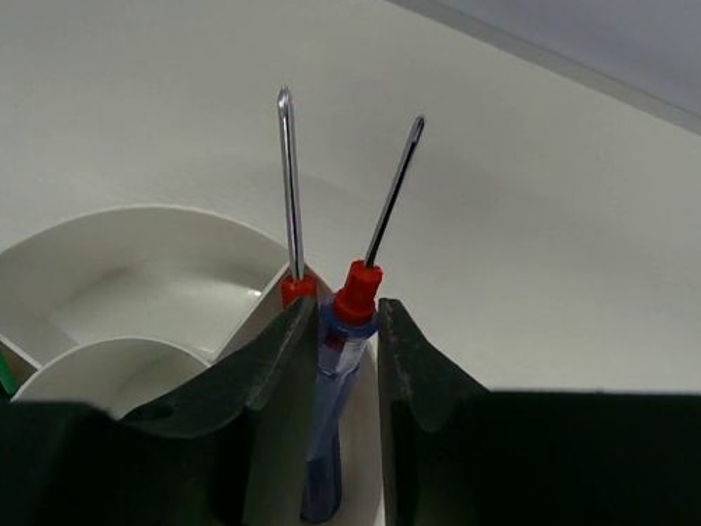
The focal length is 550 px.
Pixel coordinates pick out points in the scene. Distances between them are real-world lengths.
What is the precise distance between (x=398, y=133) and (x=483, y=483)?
0.27 m

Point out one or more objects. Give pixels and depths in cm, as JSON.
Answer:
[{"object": "blue screwdriver", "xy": [330, 423], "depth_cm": 17.9}, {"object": "white cup", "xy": [135, 232], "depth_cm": 20.2}]

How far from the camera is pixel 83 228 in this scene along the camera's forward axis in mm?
187

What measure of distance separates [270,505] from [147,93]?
0.24 meters

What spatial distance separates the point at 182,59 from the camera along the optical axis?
28.8cm

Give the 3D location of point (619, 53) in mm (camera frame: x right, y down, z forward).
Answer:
(161, -125, 317)

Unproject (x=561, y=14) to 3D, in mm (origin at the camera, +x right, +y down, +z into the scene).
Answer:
(122, -143, 306)

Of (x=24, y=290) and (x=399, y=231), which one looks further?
(x=399, y=231)

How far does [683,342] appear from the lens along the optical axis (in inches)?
11.55

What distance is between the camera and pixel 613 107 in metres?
0.32

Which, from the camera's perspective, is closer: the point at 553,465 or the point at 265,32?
the point at 553,465

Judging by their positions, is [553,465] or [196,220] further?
[196,220]

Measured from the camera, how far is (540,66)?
12.65 inches

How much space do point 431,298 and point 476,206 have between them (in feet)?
0.19

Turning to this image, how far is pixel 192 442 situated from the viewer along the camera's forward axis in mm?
53

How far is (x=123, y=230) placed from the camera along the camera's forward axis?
198 mm

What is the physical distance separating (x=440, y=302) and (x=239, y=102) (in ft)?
0.48

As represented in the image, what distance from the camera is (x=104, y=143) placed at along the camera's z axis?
0.892 ft
